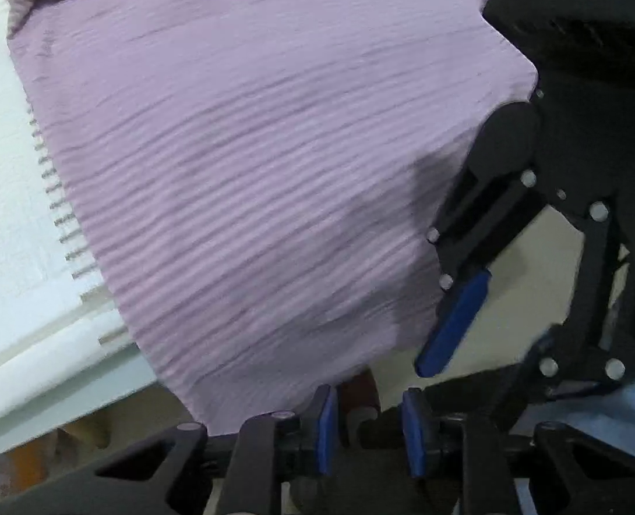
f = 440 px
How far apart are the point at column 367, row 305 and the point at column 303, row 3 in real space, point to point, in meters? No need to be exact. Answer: 0.22 meters.
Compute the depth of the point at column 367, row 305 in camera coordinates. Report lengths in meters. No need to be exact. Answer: 0.25 meters.
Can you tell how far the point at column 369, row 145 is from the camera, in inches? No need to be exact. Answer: 10 inches.
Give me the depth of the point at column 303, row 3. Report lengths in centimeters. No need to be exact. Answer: 28 centimeters.
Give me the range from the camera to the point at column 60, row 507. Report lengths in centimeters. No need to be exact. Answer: 5 centimeters.
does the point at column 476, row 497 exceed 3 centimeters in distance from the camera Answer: Yes.
